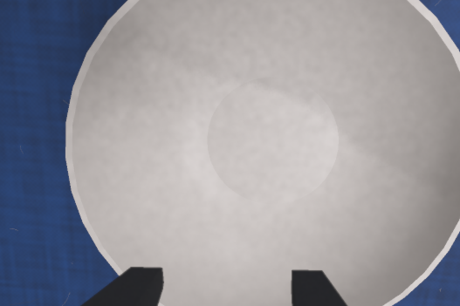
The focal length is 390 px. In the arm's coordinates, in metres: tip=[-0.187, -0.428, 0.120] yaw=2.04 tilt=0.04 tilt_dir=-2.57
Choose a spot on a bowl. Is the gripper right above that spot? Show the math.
Bowl: at (273, 136)
Spot straight below the gripper: (255, 136)
Error right in the image ~ 0.011 m
Error up in the image ~ 0.000 m
Image right, in the arm's axes = (cos(yaw), sin(yaw)) = (cos(2.04), sin(2.04)) = (-0.452, 0.892)
Image up, in the arm's axes = (-sin(yaw), cos(yaw)) = (-0.892, -0.452)
Move = error right * image right + error up * image up = 0.011 * (-0.452, 0.892) + 0.000 * (-0.892, -0.452) = (-0.005, 0.010) m
New position = tip + move = (-0.187, -0.428) + (-0.005, 0.010) = (-0.192, -0.418) m
Distance to move = sqrt((-0.005)**2 + 0.010**2) = 0.011 m
Lined up (within 0.02 m)? 0.011 < 0.02, so yes
